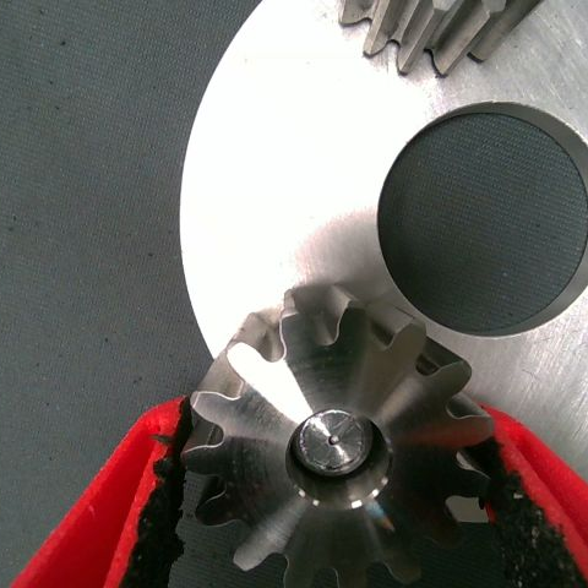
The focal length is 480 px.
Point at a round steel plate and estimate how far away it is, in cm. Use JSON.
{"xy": [304, 125], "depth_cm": 10.5}
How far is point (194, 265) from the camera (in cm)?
10.9
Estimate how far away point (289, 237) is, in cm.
10.8
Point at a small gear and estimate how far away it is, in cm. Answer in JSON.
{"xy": [333, 419], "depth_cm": 7.9}
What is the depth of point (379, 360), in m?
0.07
